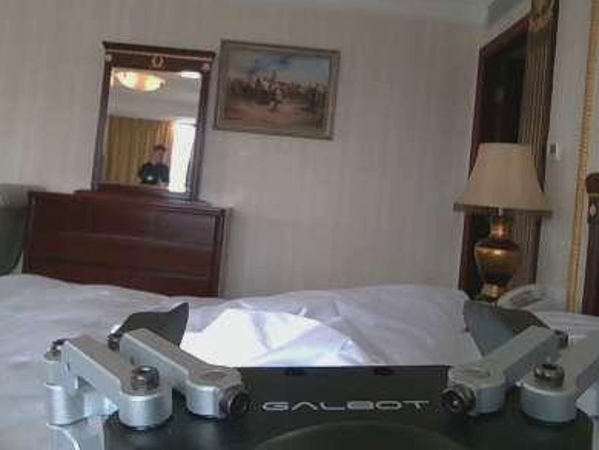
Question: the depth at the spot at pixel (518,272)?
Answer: 3.03 m

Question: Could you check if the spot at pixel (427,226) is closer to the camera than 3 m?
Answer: no

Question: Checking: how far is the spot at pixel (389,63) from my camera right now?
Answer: 4.01 m

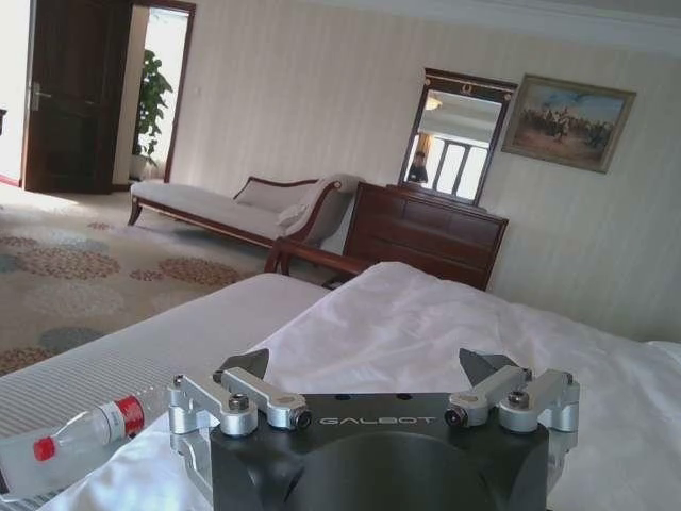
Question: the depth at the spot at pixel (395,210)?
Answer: 3.25 m

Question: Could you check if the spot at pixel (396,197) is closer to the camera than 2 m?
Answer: no

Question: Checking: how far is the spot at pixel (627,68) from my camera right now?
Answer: 3.08 m

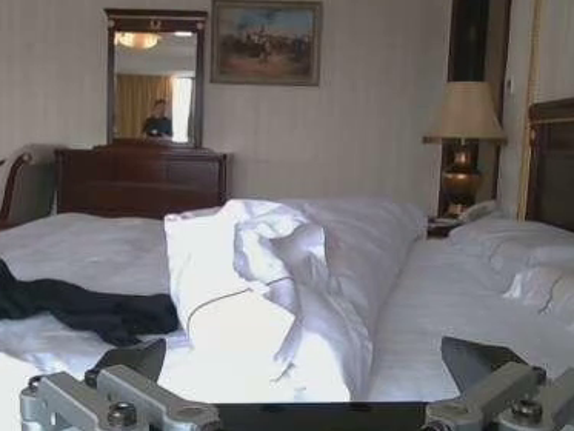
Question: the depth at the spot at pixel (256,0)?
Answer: 4.37 m

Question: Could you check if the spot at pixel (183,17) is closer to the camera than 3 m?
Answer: no

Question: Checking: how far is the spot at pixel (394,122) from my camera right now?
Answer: 4.49 m

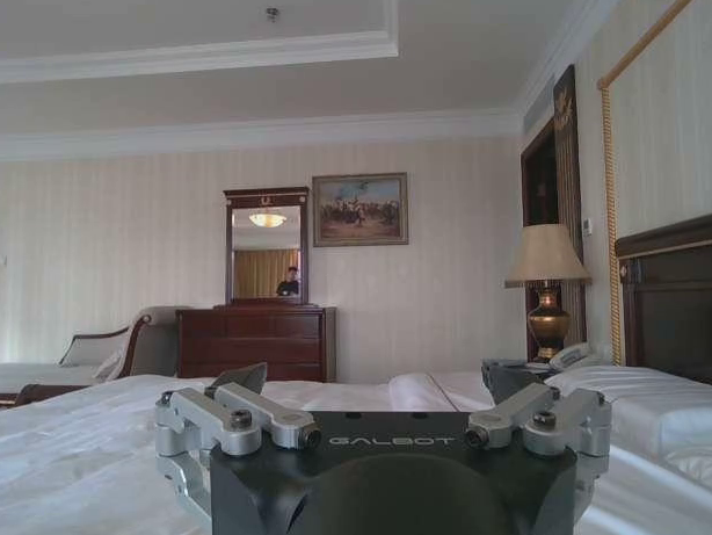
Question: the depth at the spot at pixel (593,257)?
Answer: 2.36 m

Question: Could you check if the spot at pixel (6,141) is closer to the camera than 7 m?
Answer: yes

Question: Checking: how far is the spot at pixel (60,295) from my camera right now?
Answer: 4.05 m

